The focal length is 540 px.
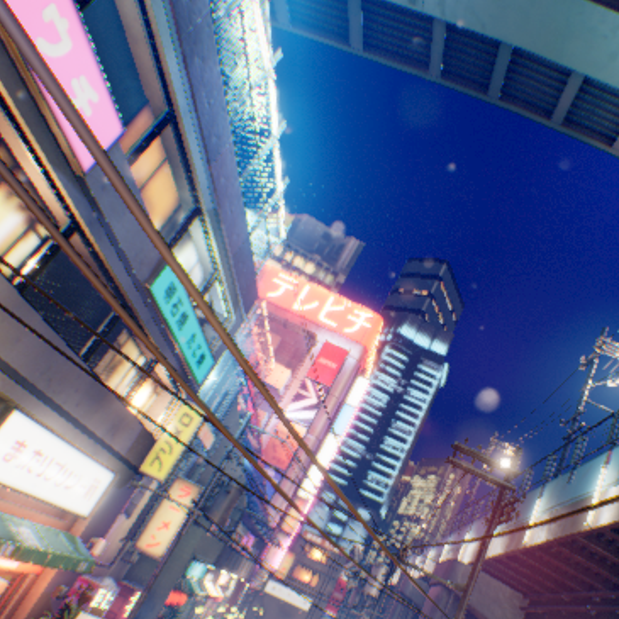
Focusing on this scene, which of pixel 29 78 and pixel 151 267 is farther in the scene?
pixel 151 267

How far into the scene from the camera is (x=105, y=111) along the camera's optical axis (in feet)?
31.9

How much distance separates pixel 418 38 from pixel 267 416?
34799mm

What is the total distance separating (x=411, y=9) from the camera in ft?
67.1

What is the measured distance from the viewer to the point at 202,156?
1313 centimetres

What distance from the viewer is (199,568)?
28.0m

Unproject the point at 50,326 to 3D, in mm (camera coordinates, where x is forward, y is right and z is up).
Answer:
(10619, -4459, -453)

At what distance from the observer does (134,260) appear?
12249 mm

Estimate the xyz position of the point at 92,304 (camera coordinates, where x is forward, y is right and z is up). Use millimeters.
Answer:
(12707, -4469, -68)

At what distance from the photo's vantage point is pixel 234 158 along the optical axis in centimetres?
1445

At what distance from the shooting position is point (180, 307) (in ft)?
48.3

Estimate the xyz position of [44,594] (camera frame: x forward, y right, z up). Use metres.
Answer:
(14.14, -6.64, -7.39)

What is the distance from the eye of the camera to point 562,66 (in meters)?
18.8

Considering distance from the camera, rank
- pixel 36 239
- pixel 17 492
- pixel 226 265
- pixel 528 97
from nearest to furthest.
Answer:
pixel 36 239
pixel 17 492
pixel 226 265
pixel 528 97

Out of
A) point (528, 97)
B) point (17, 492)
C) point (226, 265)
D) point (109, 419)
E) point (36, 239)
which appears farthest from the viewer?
point (528, 97)

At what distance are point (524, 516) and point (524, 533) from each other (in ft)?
3.13

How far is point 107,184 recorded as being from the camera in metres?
10.6

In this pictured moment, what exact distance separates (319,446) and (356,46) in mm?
35845

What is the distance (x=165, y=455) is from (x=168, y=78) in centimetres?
1028

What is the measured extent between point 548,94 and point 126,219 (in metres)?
17.7

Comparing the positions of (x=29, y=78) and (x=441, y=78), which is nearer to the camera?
(x=29, y=78)

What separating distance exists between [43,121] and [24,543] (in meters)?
7.73
